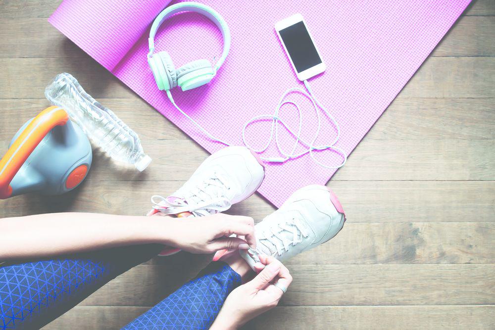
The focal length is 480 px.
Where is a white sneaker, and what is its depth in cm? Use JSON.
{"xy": [216, 184], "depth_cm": 87.1}
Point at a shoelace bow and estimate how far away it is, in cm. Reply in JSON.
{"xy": [198, 199], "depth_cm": 85.9}
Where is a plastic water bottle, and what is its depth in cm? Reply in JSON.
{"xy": [97, 121], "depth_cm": 89.5}
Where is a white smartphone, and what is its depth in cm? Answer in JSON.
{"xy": [300, 47], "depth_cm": 90.5}
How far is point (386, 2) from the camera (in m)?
0.909
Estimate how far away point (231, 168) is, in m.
0.872
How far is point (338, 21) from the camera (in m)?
0.910
